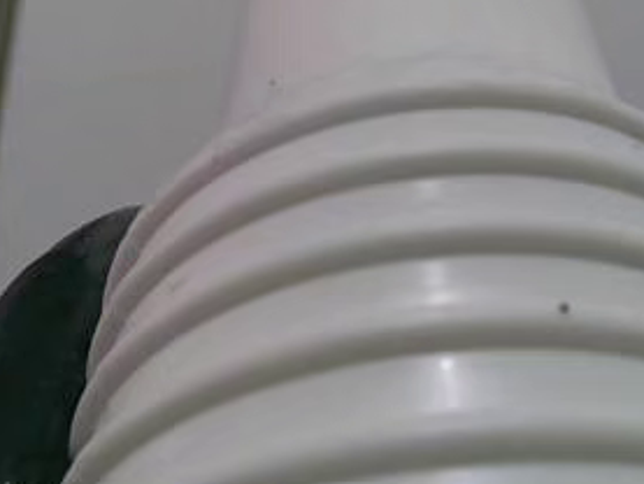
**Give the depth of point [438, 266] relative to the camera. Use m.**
0.057 m.

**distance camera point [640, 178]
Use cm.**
6.1 cm.

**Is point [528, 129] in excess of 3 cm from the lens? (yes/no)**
Yes.

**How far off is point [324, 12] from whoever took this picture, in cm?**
7.3 cm.

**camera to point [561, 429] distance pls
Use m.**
0.054 m.

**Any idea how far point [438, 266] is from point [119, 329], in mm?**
23 mm.

